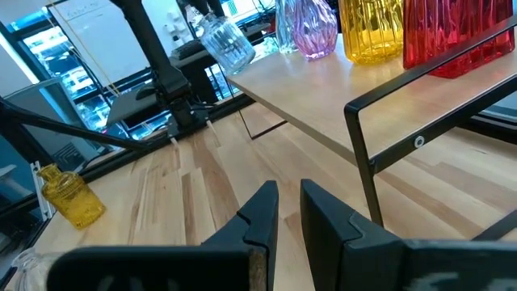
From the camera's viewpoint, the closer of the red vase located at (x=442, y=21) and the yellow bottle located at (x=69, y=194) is the red vase.
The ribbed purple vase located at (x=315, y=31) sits 34.6 cm from the camera.
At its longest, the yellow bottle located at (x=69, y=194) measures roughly 13.2 cm.
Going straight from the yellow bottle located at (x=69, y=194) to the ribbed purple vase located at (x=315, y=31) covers 51.1 cm.
